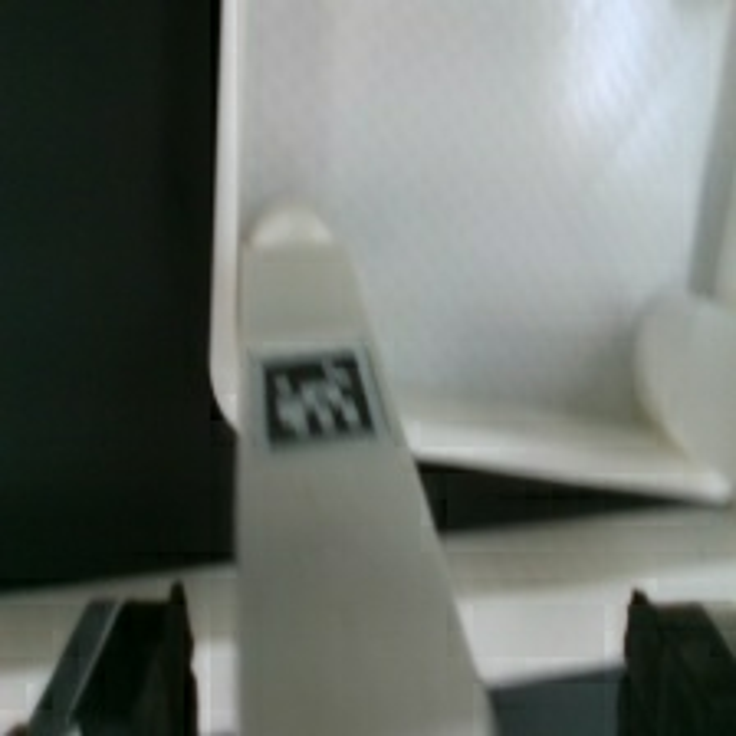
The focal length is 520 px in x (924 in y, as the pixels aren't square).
Question: Point (152, 156) and point (619, 182): which one is nearer to the camera?
[A] point (152, 156)
[B] point (619, 182)
Answer: A

Question: The tabletop at (494, 231) and point (67, 175): which one is nearer to the camera?
[A] the tabletop at (494, 231)
[B] point (67, 175)
Answer: B

Question: Point (297, 537) and point (221, 179): which one is nearer to the camera?
[A] point (221, 179)
[B] point (297, 537)
Answer: B

Question: Point (596, 652) — depth?
[A] 63 centimeters
[B] 36 centimeters
[C] 21 centimeters
[D] 110 centimeters
Answer: C

Question: Estimate the distance that separates the tabletop at (494, 231) and point (152, 156).
[A] 3 centimeters
[B] 2 centimeters
[C] 13 centimeters
[D] 7 centimeters
Answer: C

Question: Please report the distance between the lens and point (520, 57).
[A] 20 centimeters
[B] 42 centimeters
Answer: A

Question: If I drew a straight line from point (619, 182) to point (596, 652), how long would it be?
[A] 22 centimeters
[B] 11 centimeters
Answer: B

Question: Distance of point (520, 57) relative to point (297, 537)?
[A] 52 centimeters
[B] 8 centimeters
[C] 15 centimeters
[D] 28 centimeters
Answer: C

